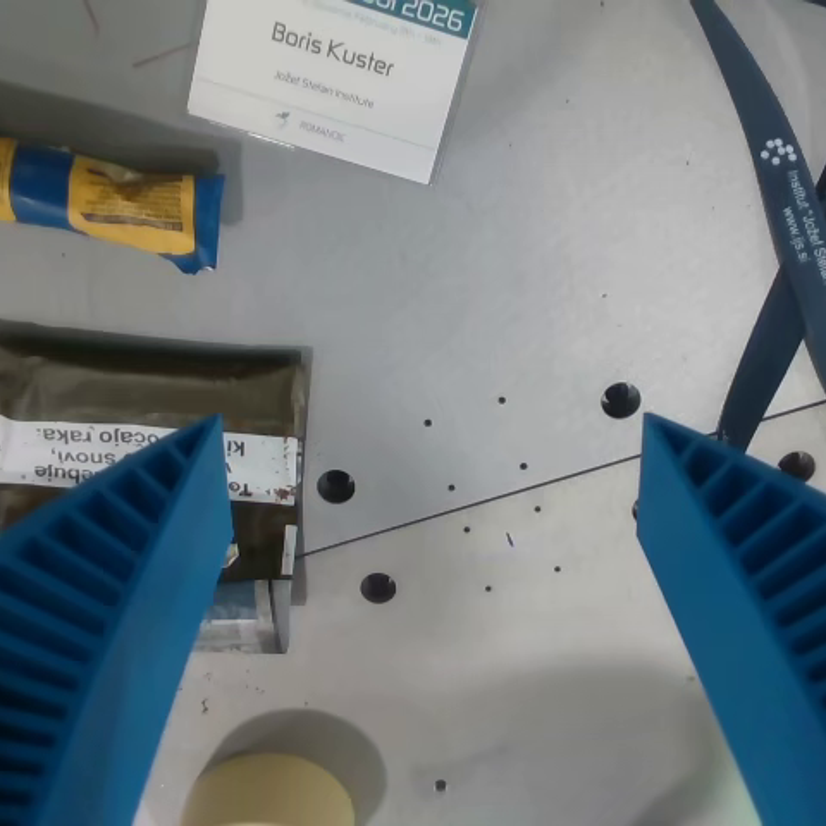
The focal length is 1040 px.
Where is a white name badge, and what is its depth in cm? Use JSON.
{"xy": [339, 78], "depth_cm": 42.0}
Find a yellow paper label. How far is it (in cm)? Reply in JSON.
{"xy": [129, 202], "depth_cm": 40.8}
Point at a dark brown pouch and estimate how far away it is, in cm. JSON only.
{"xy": [141, 403], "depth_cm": 46.9}
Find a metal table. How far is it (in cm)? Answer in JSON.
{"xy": [537, 258], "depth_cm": 45.2}
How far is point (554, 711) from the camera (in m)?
0.554
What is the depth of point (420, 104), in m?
0.424
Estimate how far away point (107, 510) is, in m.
0.124
